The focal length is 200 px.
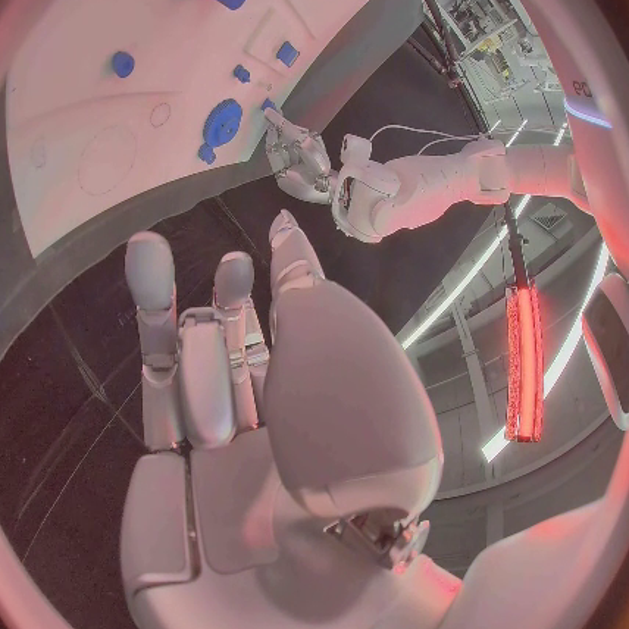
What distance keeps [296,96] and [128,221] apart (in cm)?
35.0

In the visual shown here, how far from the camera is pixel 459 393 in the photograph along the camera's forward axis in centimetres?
237.1

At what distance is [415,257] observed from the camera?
3.962ft

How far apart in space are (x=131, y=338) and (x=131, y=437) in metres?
0.278

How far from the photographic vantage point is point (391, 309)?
1.337m

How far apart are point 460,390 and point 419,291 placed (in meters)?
1.994

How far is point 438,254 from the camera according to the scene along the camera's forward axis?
1.213 metres

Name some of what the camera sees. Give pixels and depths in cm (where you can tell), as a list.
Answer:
- board [94, 58]
- blue round knob [221, 122]: 18.8 cm

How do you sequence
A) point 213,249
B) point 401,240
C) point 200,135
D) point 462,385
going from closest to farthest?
point 200,135
point 213,249
point 401,240
point 462,385

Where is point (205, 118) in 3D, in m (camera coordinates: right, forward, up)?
(-0.131, 0.173, 0.196)

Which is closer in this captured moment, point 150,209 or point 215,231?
point 150,209

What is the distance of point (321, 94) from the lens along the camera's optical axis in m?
0.367

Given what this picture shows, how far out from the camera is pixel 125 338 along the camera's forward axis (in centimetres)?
48.8

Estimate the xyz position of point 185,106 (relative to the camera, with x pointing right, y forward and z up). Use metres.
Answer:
(-0.131, 0.135, 0.178)

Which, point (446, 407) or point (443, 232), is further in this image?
point (446, 407)

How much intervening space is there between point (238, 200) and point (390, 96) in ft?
2.725

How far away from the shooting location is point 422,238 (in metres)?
1.164

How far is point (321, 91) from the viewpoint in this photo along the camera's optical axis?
35.7cm
